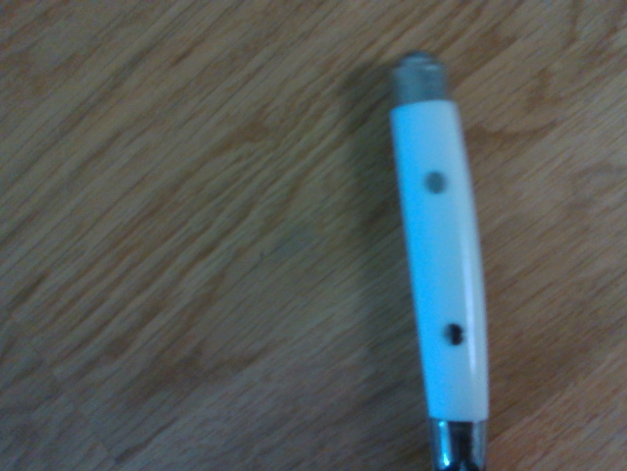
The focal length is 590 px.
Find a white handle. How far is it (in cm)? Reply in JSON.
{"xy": [441, 285], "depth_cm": 13.4}
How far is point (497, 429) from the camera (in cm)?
14.9
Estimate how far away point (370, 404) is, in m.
0.151
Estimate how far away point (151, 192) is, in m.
0.157
